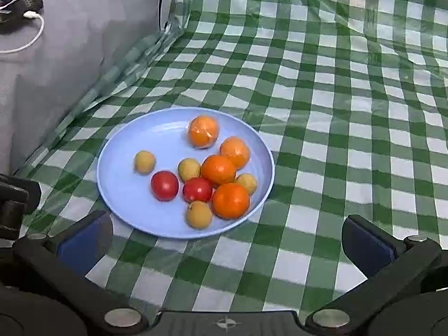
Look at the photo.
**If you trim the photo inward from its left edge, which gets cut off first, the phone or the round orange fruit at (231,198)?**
The phone.

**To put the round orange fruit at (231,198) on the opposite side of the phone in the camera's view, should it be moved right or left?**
Left.

